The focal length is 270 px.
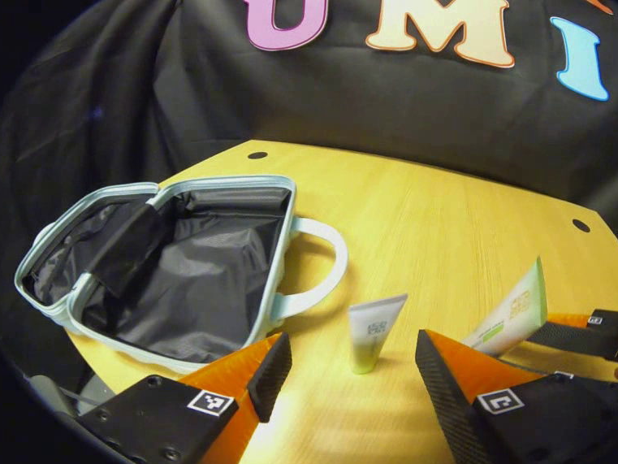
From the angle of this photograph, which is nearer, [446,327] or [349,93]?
[446,327]

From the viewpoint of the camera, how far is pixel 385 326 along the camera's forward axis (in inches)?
6.00

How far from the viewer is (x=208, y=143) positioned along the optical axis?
2.850 ft

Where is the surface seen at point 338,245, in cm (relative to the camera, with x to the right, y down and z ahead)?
(3.1, 1.7, 27.9)

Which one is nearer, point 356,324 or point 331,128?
point 356,324

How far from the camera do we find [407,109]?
0.513 meters

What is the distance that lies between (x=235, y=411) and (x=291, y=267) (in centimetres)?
26.1

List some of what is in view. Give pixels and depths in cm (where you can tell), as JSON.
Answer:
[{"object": "pale blue suitcase", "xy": [77, 305]}, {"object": "small white-and-green tube", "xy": [373, 331], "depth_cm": 15.3}, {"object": "wooden table", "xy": [451, 219], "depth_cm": 38.8}]

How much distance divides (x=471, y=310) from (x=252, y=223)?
1.051 feet

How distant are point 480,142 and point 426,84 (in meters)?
0.200

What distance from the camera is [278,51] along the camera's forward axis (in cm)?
53.4

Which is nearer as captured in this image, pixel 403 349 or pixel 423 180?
pixel 403 349

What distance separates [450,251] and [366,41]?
546 mm

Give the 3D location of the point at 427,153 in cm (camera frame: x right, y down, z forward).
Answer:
(28.5, -22.1, 56.3)

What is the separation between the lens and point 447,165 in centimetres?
55.4

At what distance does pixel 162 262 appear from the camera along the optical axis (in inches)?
12.44

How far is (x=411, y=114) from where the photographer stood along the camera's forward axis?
1.695 feet

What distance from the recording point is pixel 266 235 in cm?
35.5
